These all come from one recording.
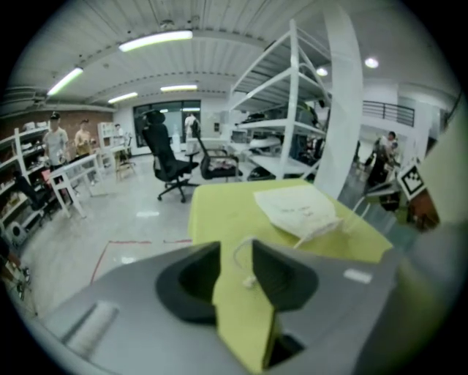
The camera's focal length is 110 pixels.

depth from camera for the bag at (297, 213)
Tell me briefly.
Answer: Roughly 12.5 inches from the viewpoint.
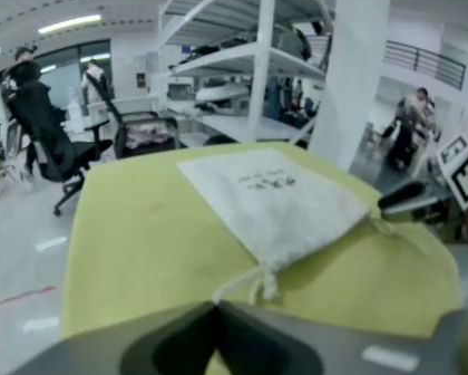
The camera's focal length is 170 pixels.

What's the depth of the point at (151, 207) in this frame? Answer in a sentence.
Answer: The depth is 8.4 inches.
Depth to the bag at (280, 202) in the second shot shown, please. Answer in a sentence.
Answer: It's about 9.4 inches away.
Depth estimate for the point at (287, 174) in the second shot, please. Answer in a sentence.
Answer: It's roughly 12.8 inches from the lens.
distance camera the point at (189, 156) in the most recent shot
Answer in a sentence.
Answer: That's 14.9 inches.
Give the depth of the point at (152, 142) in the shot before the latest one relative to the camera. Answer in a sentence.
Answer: The depth is 42.0 inches.
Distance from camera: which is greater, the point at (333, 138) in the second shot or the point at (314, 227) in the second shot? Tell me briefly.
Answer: The point at (333, 138) in the second shot, by depth.
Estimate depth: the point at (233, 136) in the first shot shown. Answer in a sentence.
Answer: The depth is 191.3 inches.
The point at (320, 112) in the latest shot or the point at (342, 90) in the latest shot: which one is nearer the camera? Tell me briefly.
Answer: Looks like the point at (342, 90) in the latest shot.
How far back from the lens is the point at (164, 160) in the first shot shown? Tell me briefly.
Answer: 45.3 inches, roughly.
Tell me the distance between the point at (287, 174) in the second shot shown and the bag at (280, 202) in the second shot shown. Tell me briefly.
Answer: 4.1 inches
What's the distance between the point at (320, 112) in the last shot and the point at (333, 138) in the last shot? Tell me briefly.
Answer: Around 6.8 inches.
